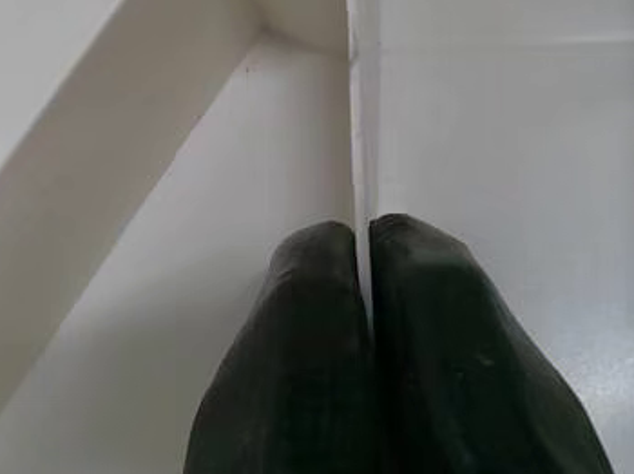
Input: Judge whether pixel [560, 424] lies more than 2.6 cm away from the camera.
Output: yes
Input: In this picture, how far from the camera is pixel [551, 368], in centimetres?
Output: roughly 7.0 cm
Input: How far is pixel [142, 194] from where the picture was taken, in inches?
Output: roughly 5.3 in
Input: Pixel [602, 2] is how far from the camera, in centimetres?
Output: roughly 13.3 cm
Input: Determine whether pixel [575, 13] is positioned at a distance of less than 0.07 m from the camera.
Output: no
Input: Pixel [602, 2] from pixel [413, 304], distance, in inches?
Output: roughly 3.6 in
